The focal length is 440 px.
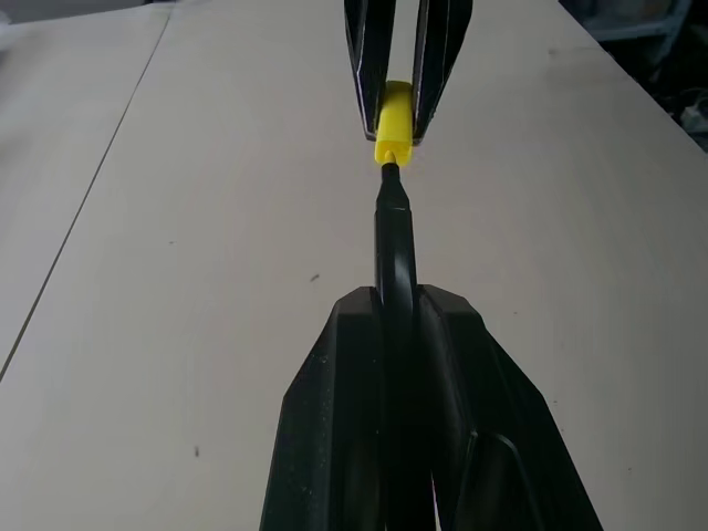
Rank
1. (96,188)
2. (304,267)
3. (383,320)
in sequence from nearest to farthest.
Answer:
(383,320)
(304,267)
(96,188)

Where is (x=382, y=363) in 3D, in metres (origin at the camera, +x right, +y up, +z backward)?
(0.004, -0.015, -0.067)

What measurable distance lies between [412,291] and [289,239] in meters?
0.15

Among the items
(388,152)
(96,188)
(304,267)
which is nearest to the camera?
(388,152)

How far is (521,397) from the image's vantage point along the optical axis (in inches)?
2.50

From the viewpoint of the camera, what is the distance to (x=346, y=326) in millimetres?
73

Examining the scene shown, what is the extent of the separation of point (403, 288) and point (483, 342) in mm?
25

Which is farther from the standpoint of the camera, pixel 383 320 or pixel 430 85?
pixel 430 85

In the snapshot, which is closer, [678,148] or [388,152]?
[388,152]

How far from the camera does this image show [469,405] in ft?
0.20

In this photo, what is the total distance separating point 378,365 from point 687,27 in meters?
1.29

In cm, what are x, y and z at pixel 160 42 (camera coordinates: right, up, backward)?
(-19.5, 22.7, -43.5)

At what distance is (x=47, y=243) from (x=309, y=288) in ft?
0.56

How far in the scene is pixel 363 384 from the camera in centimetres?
6.4

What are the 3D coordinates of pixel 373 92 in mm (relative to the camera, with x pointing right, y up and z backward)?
(5, 50, -123)

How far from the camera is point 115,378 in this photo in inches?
7.78

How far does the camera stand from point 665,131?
0.26 meters

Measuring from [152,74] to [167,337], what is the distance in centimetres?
29.3

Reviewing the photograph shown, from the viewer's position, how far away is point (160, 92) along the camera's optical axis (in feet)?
1.21

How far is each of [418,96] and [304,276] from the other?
0.12 m

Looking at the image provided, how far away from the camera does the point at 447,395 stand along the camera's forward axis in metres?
0.07

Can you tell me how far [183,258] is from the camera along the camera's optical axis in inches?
9.41
